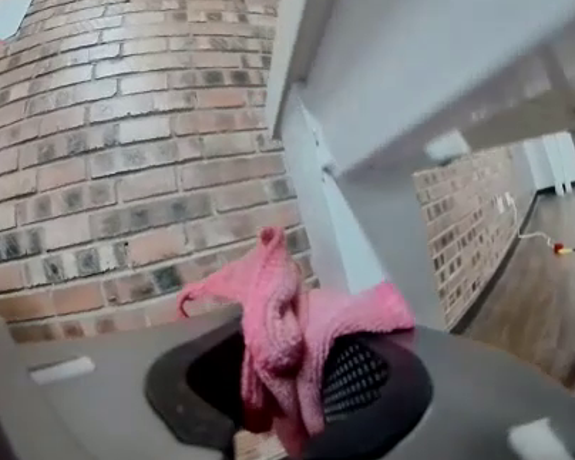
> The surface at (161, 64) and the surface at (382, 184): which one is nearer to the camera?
The surface at (382, 184).
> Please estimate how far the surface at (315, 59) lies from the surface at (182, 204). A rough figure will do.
Roughly 39 cm.
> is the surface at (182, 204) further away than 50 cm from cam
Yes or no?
No.
